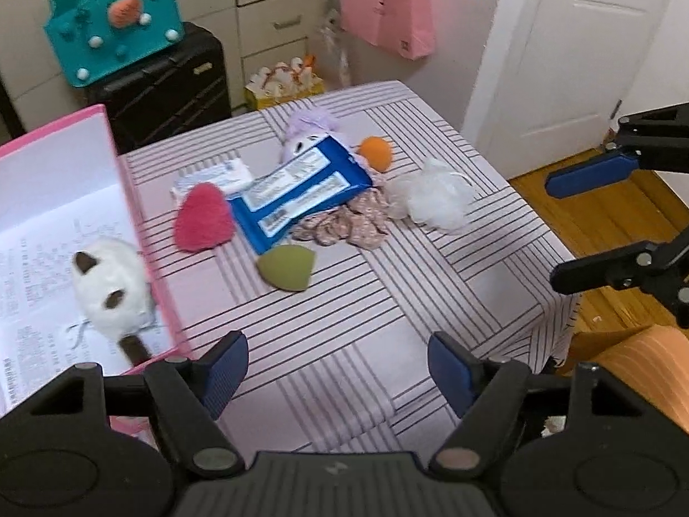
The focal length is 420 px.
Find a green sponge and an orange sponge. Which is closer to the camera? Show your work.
Green sponge: at (285, 267), depth ~ 34.1 cm
Orange sponge: at (376, 153), depth ~ 43.1 cm
Depths: 34.1 < 43.1
Closer to the camera: green sponge
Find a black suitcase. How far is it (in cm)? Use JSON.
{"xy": [162, 84], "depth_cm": 84.7}
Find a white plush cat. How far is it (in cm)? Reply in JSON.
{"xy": [109, 282], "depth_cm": 27.6}
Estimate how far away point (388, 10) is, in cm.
92.6
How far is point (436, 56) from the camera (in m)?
0.956
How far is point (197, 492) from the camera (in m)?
0.047
